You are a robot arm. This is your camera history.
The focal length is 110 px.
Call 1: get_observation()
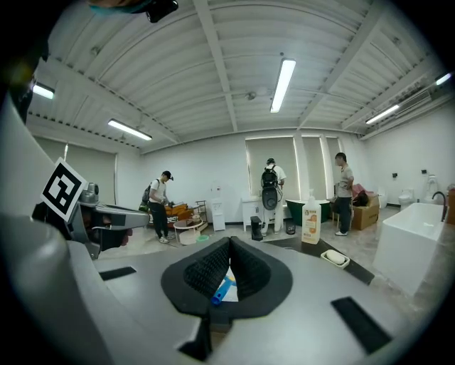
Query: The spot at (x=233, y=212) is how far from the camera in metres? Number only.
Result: 3.23
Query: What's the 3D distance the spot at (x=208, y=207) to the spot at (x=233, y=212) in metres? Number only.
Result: 0.82
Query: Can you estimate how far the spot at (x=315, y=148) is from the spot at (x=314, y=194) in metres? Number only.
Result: 1.51
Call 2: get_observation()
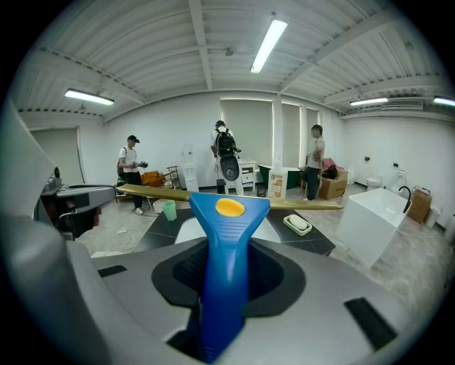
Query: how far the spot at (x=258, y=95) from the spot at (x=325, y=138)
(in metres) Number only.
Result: 2.91
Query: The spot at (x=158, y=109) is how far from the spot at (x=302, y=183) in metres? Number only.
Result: 4.62
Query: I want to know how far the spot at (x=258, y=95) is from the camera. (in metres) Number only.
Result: 2.67
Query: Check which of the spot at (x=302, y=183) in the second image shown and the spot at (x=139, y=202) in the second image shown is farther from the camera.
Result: spot at (x=302, y=183) in the second image shown
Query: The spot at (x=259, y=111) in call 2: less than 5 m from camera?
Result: Yes
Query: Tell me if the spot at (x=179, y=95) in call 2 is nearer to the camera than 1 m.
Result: No
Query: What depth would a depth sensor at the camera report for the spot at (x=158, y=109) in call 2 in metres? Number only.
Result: 2.47
